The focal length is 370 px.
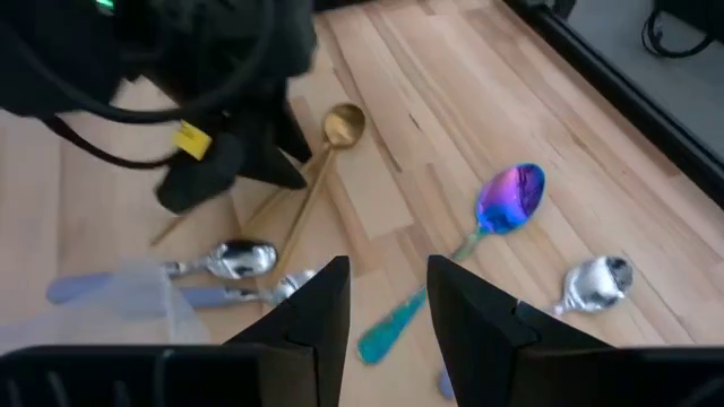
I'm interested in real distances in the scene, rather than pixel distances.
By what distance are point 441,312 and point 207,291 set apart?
0.706ft

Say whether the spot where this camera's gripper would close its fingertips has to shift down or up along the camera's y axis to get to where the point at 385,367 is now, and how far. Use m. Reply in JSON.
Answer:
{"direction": "down", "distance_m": 0.089}

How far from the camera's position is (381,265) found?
11.10 inches

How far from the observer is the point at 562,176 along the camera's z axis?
0.330 m

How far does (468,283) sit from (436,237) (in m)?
0.214

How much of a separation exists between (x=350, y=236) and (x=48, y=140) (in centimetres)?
29.9

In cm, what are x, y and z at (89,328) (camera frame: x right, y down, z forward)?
(-18.7, 8.5, 25.2)

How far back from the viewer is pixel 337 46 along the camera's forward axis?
419mm

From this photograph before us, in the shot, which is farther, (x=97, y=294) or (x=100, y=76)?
(x=97, y=294)

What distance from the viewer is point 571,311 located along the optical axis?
0.872 feet

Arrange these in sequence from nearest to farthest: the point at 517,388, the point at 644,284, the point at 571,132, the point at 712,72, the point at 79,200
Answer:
the point at 517,388 → the point at 644,284 → the point at 79,200 → the point at 571,132 → the point at 712,72

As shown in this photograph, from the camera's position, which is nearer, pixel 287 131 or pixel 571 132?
pixel 287 131

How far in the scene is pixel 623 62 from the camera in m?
1.769

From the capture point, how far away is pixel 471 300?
0.252 feet

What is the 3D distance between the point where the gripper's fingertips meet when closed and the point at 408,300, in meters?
0.166

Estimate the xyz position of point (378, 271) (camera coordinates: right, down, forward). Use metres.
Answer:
(0.015, 0.050, 0.279)

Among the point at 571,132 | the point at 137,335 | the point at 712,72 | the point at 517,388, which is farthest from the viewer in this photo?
the point at 712,72

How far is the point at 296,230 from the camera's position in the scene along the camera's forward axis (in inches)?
11.60

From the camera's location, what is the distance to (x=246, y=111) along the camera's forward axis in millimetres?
237

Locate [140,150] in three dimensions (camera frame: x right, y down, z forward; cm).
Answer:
(-20.0, -5.1, 33.5)

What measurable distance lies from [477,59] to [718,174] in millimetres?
245

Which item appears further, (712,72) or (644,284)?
(712,72)

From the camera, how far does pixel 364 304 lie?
266 mm

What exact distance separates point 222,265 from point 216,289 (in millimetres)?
19

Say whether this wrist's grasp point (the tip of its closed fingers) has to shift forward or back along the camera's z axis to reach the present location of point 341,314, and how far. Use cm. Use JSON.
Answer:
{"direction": "back", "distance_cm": 2.8}

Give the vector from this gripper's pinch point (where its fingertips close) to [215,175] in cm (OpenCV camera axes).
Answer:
(-8.9, -3.5, 9.0)

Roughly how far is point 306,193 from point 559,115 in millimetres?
267
